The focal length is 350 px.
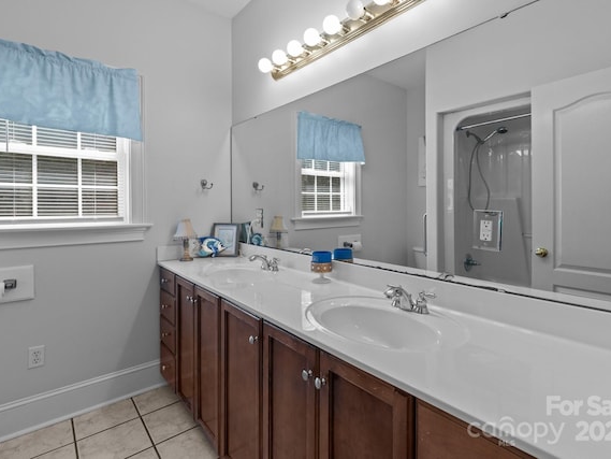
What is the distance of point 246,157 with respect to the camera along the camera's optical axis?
2.53 meters

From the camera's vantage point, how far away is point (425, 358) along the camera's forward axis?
2.75ft

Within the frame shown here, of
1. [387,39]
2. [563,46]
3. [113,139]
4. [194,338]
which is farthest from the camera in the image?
[113,139]

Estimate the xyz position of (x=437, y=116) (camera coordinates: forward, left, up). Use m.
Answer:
(1.33, -0.50, 0.43)

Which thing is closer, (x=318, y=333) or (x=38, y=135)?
(x=318, y=333)

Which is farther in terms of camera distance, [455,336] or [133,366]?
[133,366]

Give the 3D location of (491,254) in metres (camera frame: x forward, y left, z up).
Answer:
(1.19, -0.64, -0.08)

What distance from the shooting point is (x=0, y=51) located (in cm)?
180

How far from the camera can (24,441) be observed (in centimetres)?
188

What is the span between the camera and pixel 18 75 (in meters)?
1.84

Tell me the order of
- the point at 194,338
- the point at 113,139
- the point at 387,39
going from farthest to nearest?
1. the point at 113,139
2. the point at 194,338
3. the point at 387,39

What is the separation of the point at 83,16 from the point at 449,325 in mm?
2512

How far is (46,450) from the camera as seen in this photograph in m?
1.79

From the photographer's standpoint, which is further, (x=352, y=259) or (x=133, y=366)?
(x=133, y=366)

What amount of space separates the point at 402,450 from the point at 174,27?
2.70 m

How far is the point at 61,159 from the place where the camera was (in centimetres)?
206

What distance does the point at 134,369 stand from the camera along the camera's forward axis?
2314 millimetres

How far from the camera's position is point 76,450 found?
1785 millimetres

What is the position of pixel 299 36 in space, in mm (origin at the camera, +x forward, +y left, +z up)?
(2035, 36, 1119)

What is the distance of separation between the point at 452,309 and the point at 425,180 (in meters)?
0.50

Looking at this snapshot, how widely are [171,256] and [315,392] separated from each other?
1724 mm

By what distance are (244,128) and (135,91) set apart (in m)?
0.71

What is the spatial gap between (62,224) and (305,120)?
1524 mm
